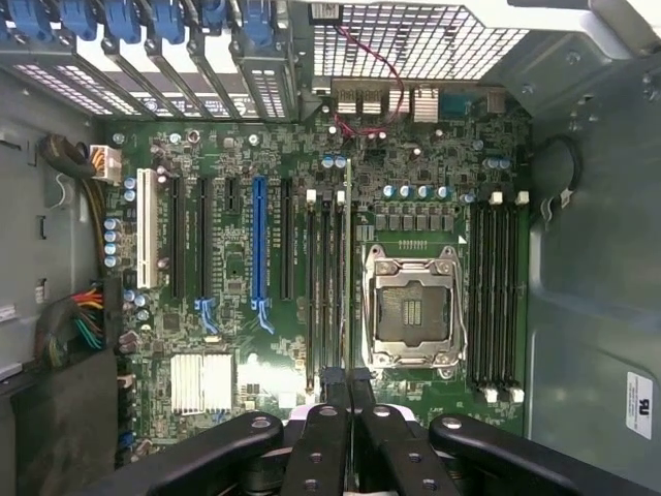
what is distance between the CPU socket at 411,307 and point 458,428 0.213 m
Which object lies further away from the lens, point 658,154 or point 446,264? point 446,264
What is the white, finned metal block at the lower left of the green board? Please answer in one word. Heatsink
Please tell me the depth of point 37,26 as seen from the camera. 0.182 m
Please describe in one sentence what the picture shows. The picture shows the inside of an open computer case with a green motherboard, while a black gripper reaches in from the bottom edge and holds a thin upright part.
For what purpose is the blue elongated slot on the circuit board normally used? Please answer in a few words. Connecting an expansion card.
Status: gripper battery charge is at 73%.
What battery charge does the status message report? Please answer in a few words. 73 percent.
